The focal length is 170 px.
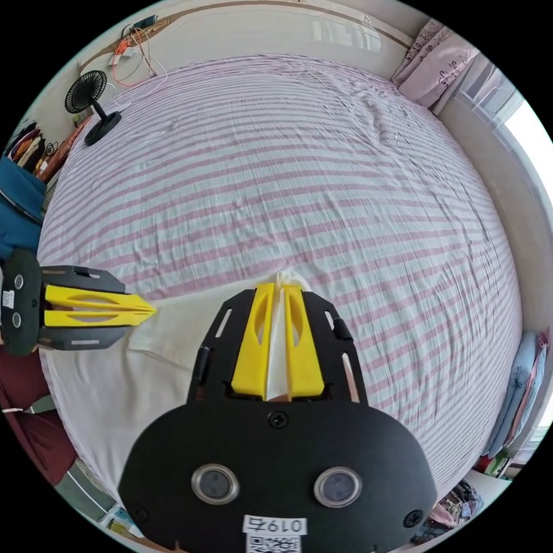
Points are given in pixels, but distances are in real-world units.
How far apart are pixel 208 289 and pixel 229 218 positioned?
0.10 m

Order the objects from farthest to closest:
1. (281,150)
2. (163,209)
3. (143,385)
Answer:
(281,150) → (163,209) → (143,385)

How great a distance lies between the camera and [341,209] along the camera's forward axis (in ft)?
0.81

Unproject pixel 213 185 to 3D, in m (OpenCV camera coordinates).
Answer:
(-0.101, -0.147, 0.244)

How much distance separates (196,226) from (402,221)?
34.5cm

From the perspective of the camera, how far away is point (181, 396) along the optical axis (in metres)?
0.17

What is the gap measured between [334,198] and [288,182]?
7.7 cm

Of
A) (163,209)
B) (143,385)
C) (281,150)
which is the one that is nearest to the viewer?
(143,385)

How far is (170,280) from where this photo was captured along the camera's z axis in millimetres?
211

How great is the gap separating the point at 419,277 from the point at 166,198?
445 mm

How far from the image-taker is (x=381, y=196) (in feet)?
0.86

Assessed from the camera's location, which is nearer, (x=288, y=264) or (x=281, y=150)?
(x=288, y=264)

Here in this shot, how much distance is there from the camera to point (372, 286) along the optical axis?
226mm

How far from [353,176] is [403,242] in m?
0.15

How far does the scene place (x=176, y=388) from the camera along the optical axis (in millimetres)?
172

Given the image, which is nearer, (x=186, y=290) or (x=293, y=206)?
(x=186, y=290)

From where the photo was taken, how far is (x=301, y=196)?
0.812 ft

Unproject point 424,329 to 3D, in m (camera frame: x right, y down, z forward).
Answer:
(0.248, 0.084, 0.212)

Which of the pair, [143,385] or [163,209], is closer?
[143,385]

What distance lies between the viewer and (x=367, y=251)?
236 mm

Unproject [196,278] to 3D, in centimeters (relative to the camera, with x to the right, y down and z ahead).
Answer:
(-10.6, 0.1, 21.3)

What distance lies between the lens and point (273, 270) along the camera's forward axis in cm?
22.2

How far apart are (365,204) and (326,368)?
281mm
